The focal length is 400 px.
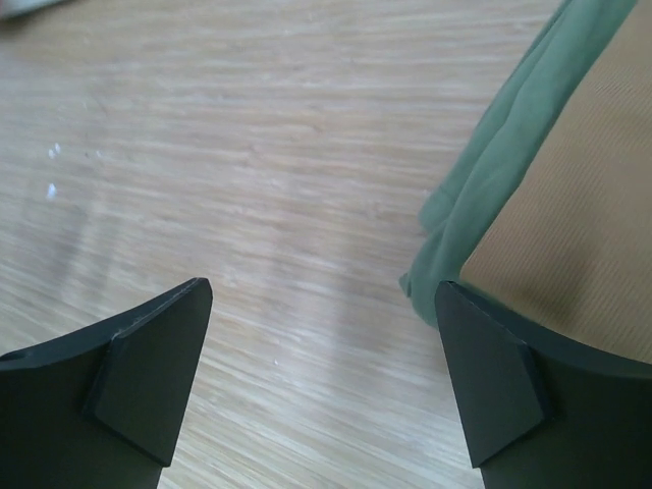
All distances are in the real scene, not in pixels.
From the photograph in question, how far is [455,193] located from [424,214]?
24mm

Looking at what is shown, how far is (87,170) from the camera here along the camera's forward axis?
0.367 meters

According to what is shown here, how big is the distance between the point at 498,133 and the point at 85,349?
178 millimetres

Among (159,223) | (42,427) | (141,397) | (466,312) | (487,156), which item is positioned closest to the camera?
(42,427)

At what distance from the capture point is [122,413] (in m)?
0.089

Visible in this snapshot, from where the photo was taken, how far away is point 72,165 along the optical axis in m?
0.377

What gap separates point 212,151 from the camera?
304mm

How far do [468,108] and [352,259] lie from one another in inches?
4.29

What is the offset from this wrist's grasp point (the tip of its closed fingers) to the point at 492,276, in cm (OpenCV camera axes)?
(6.6, -0.6, 0.4)

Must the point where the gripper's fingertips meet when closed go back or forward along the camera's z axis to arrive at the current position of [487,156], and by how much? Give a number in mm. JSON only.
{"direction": "forward", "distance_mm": 30}

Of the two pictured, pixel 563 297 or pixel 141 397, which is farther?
pixel 563 297

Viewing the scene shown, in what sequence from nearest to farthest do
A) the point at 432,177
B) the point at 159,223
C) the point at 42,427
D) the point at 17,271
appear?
the point at 42,427, the point at 432,177, the point at 159,223, the point at 17,271

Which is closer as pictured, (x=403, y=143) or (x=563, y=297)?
(x=563, y=297)

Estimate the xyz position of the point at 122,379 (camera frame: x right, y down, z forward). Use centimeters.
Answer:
(-4.6, 3.0, 8.9)

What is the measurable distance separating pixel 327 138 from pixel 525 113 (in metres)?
0.124

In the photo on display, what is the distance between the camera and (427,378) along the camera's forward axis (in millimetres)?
213

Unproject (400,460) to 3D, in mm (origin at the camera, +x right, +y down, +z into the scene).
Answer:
(39, 116, 212)

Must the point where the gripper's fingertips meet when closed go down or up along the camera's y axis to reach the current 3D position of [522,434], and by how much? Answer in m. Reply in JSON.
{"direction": "down", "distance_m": 0.023}

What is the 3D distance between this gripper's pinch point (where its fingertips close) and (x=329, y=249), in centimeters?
10.1

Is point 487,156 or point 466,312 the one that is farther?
point 487,156

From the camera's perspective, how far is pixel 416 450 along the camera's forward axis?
0.689ft

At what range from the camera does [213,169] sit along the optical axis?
0.986ft

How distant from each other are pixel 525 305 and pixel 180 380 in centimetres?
12.3

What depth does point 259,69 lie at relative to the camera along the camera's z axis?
29.6 centimetres

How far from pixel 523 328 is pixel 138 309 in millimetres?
102

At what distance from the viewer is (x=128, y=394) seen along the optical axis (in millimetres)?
92

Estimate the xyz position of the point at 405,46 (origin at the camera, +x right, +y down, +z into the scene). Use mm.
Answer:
(49, -124, 248)
